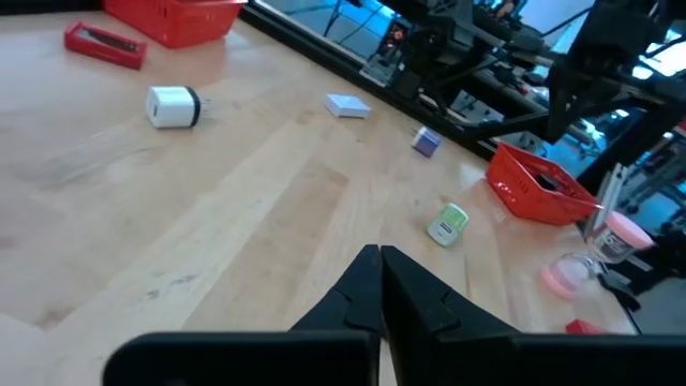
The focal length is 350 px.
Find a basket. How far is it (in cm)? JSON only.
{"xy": [561, 207], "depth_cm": 47.4}
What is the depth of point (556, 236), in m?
0.499
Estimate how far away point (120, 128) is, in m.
0.270
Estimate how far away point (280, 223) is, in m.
0.271
